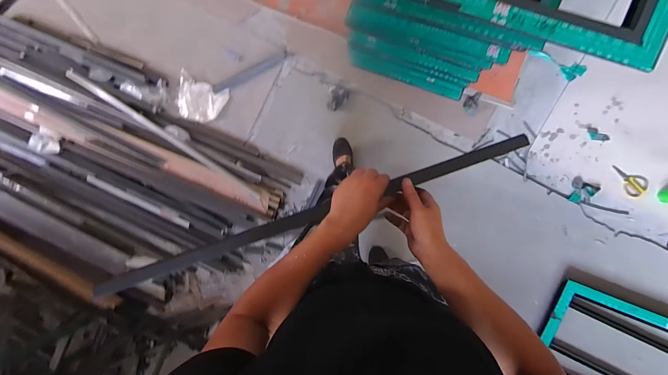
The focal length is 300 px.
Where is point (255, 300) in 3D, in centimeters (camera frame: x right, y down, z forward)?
(-11.6, 16.6, 44.0)

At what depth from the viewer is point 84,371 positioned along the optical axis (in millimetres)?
1622

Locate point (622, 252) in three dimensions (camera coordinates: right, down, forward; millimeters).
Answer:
(1315, 298, 1365)

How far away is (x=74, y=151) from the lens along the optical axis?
1.585m

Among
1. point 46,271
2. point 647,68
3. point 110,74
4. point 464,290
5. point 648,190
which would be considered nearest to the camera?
point 464,290

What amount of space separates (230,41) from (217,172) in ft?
2.141

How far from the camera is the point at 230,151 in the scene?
4.935 ft

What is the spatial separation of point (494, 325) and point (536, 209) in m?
1.221

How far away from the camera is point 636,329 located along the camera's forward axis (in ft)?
4.610

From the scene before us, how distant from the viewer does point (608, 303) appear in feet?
4.464

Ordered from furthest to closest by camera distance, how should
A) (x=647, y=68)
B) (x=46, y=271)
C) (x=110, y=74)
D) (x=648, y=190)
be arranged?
(x=46, y=271), (x=110, y=74), (x=648, y=190), (x=647, y=68)

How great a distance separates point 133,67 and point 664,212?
2611 millimetres

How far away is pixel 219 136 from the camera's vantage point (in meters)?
1.504

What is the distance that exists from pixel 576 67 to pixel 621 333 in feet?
4.219

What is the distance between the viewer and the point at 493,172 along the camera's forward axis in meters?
1.449

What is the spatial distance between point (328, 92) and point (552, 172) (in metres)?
1.113

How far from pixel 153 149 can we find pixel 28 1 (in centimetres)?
108.2

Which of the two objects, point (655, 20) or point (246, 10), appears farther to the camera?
point (246, 10)

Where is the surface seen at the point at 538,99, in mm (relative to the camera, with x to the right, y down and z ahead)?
(950, -409, 1393)

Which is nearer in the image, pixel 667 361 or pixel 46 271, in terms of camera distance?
pixel 667 361

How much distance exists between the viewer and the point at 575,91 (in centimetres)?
137.4

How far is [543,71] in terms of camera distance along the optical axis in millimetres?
1384

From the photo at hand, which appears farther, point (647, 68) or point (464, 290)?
point (647, 68)
